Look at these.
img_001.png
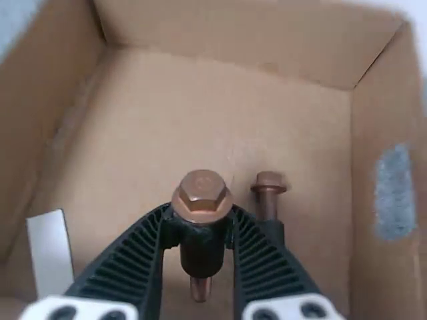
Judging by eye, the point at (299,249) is 17.7 cm from the camera.
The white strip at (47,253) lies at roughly 16.1 cm from the camera.
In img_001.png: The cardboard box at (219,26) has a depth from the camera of 19.1 cm.
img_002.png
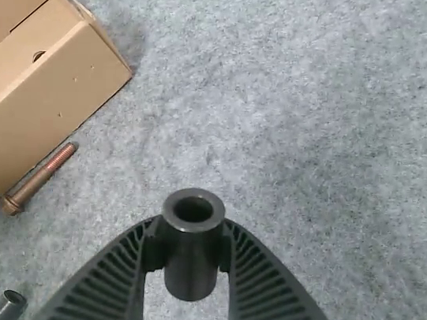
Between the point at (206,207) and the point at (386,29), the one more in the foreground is the point at (206,207).
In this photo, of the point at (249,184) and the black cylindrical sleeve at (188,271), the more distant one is the point at (249,184).
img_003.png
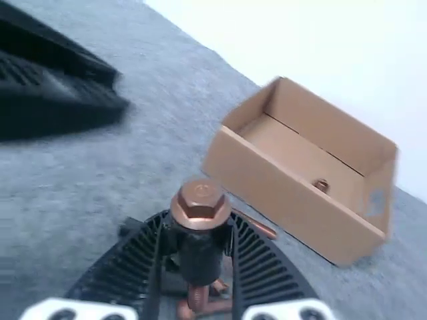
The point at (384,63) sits 41.2 cm from the camera.
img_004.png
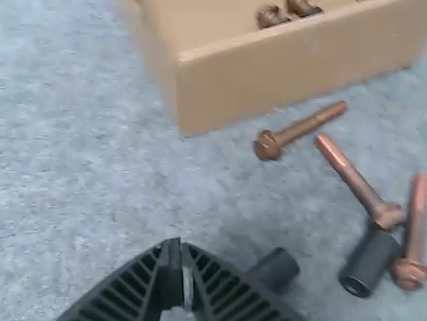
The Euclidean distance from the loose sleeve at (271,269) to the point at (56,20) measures 26.9 cm.
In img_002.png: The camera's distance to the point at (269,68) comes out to 27.6 cm.
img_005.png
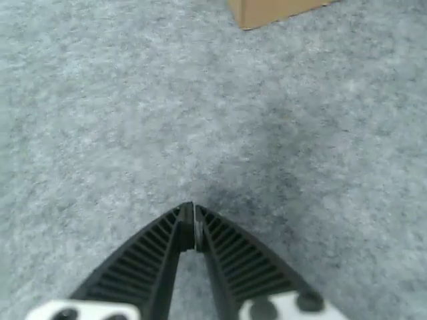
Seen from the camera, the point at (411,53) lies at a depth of 20.7 cm.
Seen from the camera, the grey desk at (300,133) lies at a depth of 18.7 cm.
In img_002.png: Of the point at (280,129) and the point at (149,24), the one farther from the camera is the point at (149,24).
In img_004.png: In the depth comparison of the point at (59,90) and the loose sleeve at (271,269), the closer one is the loose sleeve at (271,269).
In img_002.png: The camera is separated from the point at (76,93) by 29.0 cm.
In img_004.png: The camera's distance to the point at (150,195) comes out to 26.3 cm.
